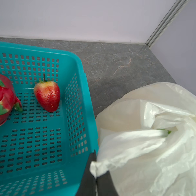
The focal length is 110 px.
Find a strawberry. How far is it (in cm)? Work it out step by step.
Position in the image: (47, 96)
Opposite edges: (38, 101), (59, 89)
Size in pixels = sqrt((59 - 38)**2 + (101 - 89)**2) = 24 px
True size ~ 5.7 cm
Depth = focal length * true size / size in pixels = 110 * 5.7 / 24 = 26.1 cm
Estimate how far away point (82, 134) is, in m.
0.211
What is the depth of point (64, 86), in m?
0.314
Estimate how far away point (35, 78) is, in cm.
28.8
